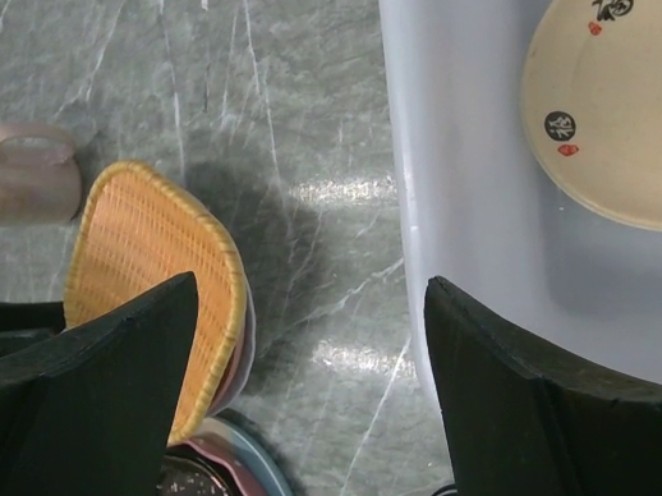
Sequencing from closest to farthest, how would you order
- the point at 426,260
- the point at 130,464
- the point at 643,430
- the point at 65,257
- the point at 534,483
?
the point at 643,430, the point at 534,483, the point at 130,464, the point at 426,260, the point at 65,257

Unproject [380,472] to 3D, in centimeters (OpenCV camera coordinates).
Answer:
(3.7, 16.8, 38.4)

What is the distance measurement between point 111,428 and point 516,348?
0.246 feet

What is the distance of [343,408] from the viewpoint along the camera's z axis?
396 millimetres

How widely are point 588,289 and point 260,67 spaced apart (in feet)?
0.97

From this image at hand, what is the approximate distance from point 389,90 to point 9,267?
2.083 feet

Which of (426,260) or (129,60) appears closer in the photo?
(426,260)

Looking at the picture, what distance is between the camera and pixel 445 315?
4.80 inches

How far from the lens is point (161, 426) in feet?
0.39

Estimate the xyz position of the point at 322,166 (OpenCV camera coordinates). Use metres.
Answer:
(-0.007, -0.063, 0.385)

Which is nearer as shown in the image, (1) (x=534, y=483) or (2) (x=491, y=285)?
(1) (x=534, y=483)

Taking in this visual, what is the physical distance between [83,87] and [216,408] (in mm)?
379

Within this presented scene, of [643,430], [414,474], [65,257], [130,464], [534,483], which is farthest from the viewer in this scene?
[65,257]

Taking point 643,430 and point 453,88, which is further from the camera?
point 453,88

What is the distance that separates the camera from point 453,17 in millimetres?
231

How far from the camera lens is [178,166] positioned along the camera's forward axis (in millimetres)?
470

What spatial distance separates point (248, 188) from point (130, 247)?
0.11 m

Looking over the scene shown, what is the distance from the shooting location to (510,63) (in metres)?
0.29

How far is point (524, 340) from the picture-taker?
3.73 inches

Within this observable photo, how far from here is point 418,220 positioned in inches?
8.51

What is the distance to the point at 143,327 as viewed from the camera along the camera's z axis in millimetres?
107

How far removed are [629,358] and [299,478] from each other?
0.27 meters

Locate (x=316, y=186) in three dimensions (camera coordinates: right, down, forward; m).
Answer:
(-0.012, -0.049, 0.390)
